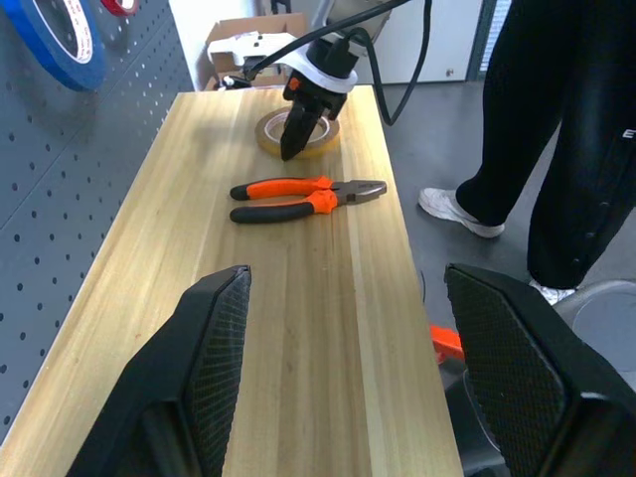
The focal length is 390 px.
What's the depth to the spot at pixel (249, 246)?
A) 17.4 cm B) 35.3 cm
B
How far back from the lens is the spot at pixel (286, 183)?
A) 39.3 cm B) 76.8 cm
A
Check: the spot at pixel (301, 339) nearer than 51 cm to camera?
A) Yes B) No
A
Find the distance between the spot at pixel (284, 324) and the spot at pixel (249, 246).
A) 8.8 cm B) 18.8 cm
A
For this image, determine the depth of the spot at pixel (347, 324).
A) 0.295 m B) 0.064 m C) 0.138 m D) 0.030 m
A
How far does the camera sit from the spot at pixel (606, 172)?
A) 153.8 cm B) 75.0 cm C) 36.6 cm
B
